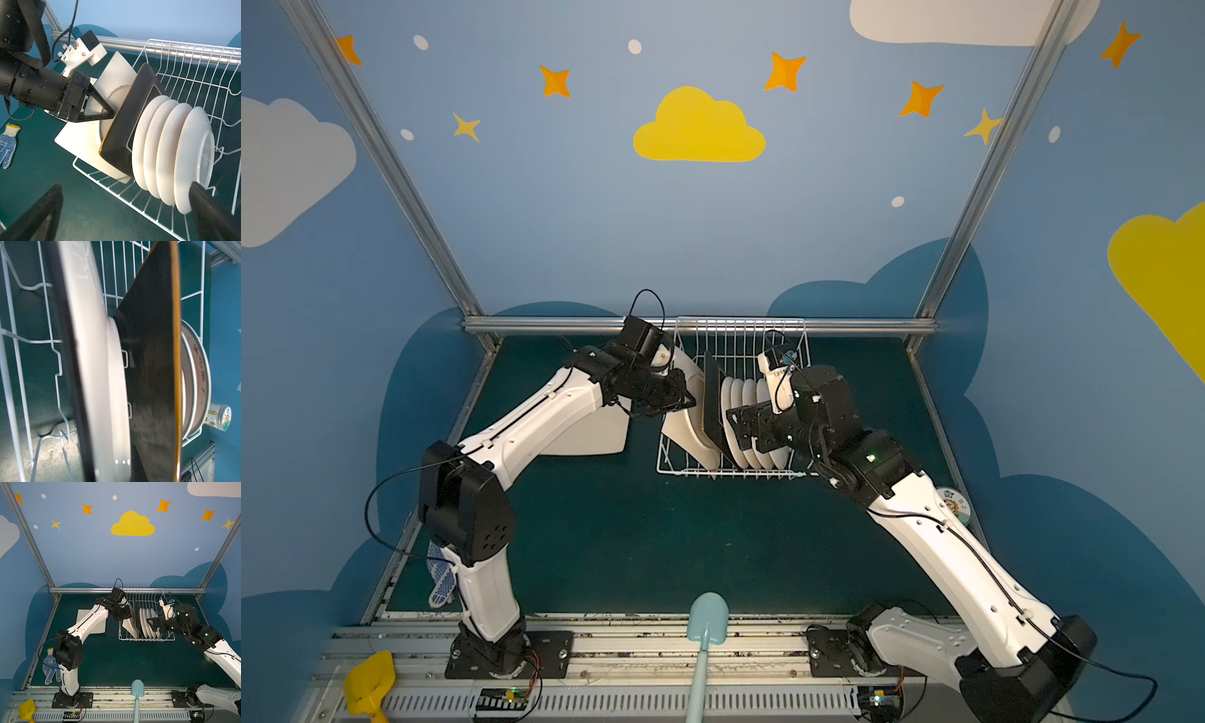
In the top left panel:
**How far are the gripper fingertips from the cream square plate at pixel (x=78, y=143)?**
16.3 centimetres

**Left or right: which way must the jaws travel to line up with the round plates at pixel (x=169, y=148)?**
right

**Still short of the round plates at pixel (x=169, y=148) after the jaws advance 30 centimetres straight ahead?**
no

